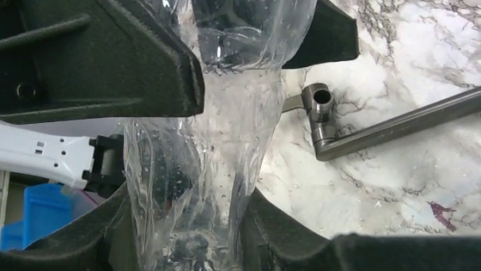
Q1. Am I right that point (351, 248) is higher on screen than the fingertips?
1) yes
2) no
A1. 2

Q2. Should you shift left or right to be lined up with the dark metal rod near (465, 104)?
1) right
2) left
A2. 1

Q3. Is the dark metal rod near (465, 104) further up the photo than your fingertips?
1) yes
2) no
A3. 1

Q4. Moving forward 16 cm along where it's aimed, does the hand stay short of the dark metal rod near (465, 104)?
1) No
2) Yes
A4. 1

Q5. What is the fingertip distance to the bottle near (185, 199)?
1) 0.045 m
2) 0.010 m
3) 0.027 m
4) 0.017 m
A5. 1

